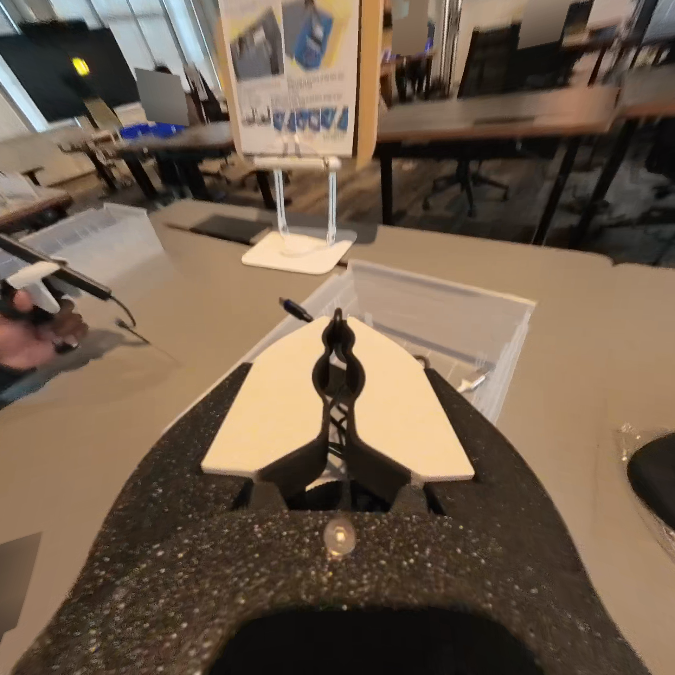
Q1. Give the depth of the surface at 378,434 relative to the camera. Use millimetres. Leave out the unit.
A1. 73

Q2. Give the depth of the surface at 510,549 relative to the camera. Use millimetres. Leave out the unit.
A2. 52

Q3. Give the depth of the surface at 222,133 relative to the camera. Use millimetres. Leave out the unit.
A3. 2457

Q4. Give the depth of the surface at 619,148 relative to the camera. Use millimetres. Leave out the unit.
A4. 1309

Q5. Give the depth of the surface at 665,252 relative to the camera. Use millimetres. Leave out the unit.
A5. 1423

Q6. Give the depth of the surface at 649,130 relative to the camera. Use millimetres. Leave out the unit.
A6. 2489

